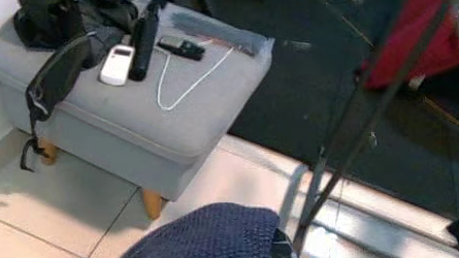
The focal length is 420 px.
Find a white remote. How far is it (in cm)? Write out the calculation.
Position in the image: (119, 62)
Opposite edges: (104, 61), (129, 68)
Apparent span = √((129 − 104)² + (68 − 61)²) = 26 px
Physical span ≈ 5.6 cm
Distance from the camera = focal length × physical span / apparent span = 420 × 5.6 / 26 = 90.5 cm
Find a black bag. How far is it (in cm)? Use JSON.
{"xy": [50, 11], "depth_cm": 87.4}
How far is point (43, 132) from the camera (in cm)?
100.0
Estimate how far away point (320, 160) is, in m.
1.236
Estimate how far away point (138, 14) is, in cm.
105.6
